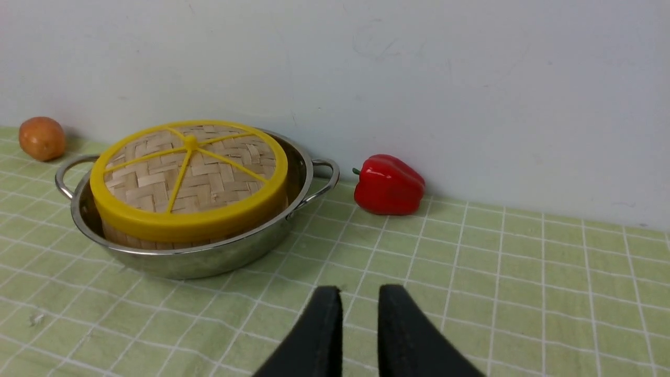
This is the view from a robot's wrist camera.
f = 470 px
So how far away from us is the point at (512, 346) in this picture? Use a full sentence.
Looking through the camera, the point at (512, 346) is about 459 millimetres away.
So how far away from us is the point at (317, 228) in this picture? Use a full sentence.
Looking through the camera, the point at (317, 228) is about 612 millimetres away.
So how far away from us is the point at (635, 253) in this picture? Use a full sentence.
Looking through the camera, the point at (635, 253) is about 566 millimetres away.
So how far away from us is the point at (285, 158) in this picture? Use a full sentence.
Looking through the camera, the point at (285, 158) is about 596 millimetres away.
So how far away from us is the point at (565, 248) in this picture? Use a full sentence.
Looking through the camera, the point at (565, 248) is about 575 millimetres away.
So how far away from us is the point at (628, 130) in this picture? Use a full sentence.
Looking through the camera, the point at (628, 130) is about 541 millimetres away.
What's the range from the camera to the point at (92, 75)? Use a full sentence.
The image puts the point at (92, 75) at a depth of 723 millimetres.
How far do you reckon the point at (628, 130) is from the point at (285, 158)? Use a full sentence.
The distance separating the point at (628, 130) and the point at (285, 158) is roughly 401 millimetres.
